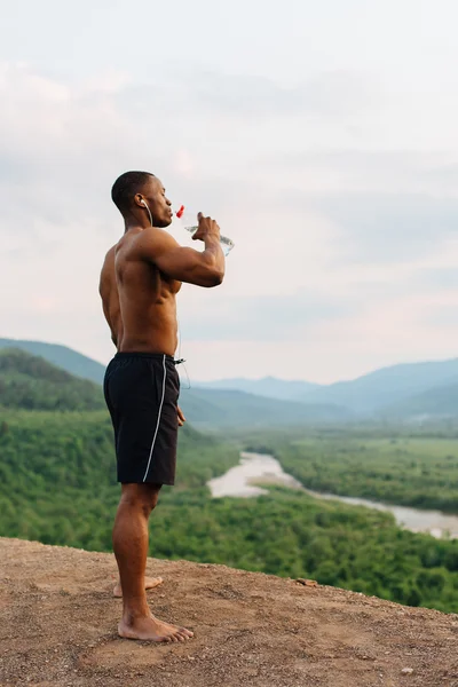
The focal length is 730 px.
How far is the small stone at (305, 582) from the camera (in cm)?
534.0
